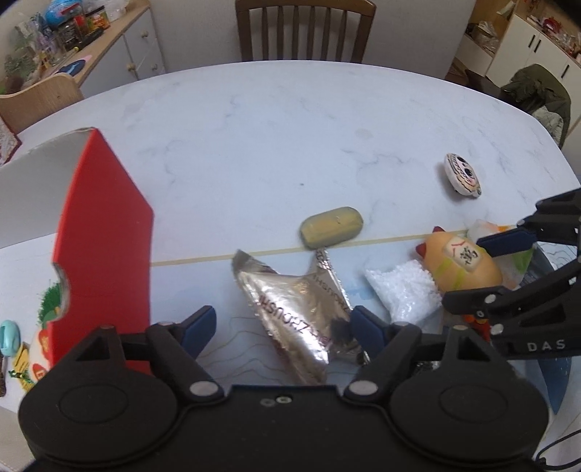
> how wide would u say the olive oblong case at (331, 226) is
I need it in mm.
28 mm
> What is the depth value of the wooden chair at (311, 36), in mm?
736 mm
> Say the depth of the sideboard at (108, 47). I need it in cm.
38.7 cm
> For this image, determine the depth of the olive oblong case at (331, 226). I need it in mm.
211 mm
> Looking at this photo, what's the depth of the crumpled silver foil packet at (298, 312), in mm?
143 mm
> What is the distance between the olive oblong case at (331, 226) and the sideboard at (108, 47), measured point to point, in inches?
25.5 in
